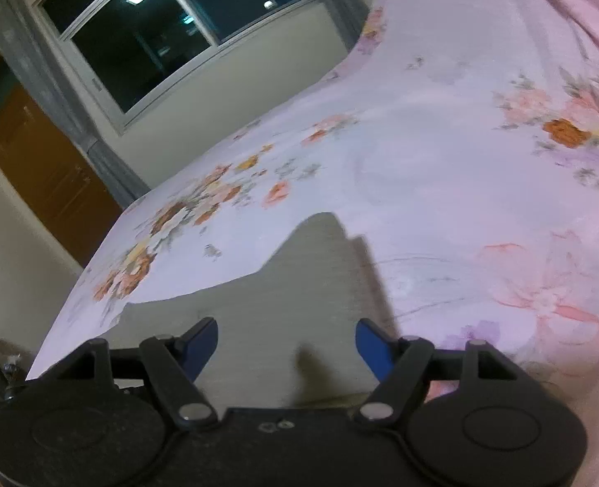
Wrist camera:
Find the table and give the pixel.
I can't spot any table.

